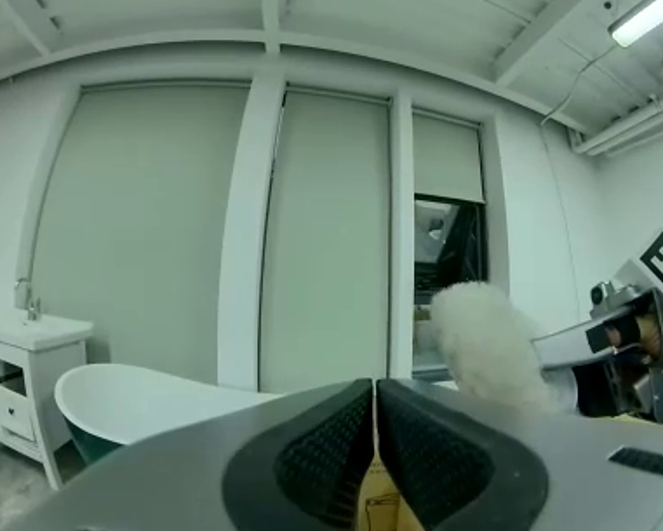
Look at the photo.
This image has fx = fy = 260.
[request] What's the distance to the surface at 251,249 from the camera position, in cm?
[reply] Roughly 142 cm.
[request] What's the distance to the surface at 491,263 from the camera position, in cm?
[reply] Roughly 174 cm.
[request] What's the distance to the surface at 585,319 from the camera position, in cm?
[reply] Roughly 162 cm.
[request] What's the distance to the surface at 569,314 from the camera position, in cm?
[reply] Roughly 160 cm.
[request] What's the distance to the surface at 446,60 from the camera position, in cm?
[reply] Roughly 145 cm.
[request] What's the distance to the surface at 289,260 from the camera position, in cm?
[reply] Roughly 157 cm.
